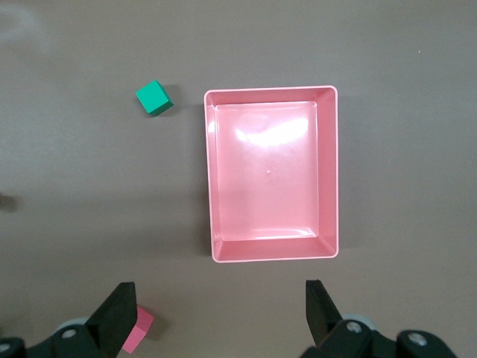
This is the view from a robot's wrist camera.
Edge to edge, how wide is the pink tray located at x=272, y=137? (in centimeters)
25.0 cm.

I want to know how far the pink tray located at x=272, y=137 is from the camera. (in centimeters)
62.0 cm.

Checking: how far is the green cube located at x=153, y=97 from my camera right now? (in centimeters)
56.4 cm.

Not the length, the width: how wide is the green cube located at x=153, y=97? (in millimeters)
50 mm.

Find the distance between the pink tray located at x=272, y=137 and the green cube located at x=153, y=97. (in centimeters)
25.6 cm.

